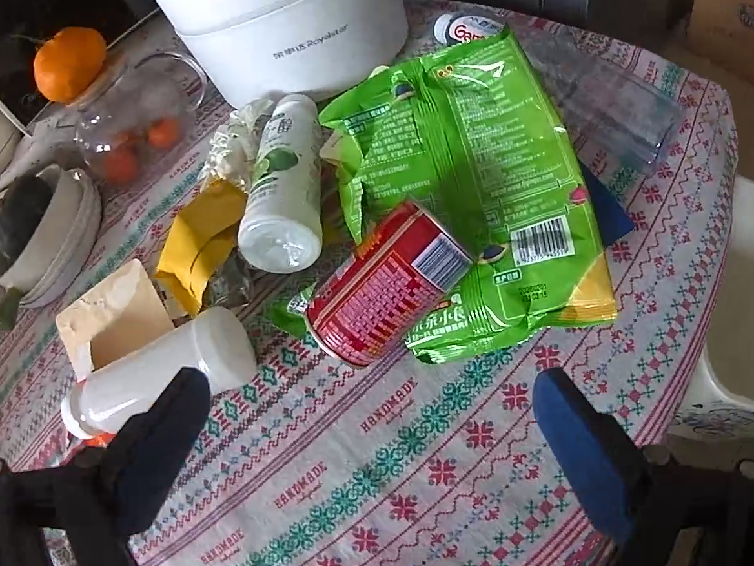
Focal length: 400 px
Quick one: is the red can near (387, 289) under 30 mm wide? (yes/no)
no
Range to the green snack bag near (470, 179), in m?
0.219 m
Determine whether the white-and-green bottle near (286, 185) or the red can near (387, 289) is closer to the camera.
the red can
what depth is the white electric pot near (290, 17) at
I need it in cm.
25.6 cm
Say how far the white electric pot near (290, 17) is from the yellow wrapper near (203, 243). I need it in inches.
7.2 in
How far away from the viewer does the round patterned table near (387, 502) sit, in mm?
182 mm
